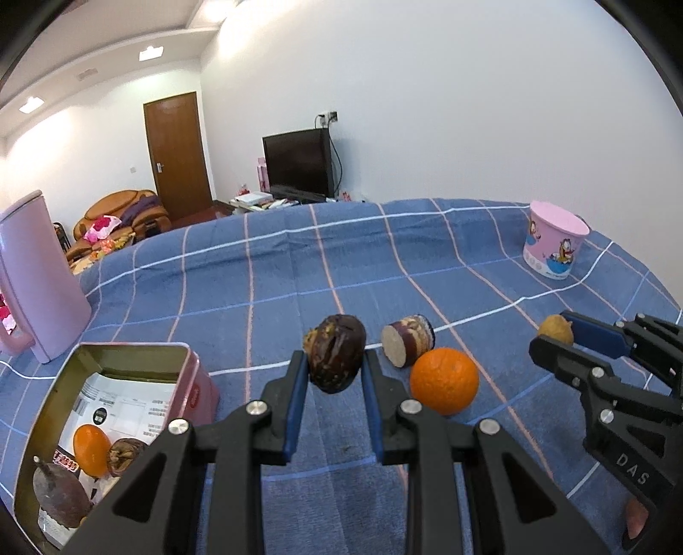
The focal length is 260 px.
A grasp on the dark brown wrinkled fruit located at column 337, row 357 requires a jaw opening of about 26 millimeters.
When the pink cartoon cup located at column 555, row 239 and the dark brown wrinkled fruit located at column 337, row 357 are compared by distance to the camera, the closer is the dark brown wrinkled fruit.
The blue checked cloth located at column 298, row 273 appears at a camera distance of 300 millimeters.
The estimated distance from the blue checked cloth located at column 298, row 273 to the dark brown wrinkled fruit located at column 337, row 357 is 203 millimeters.
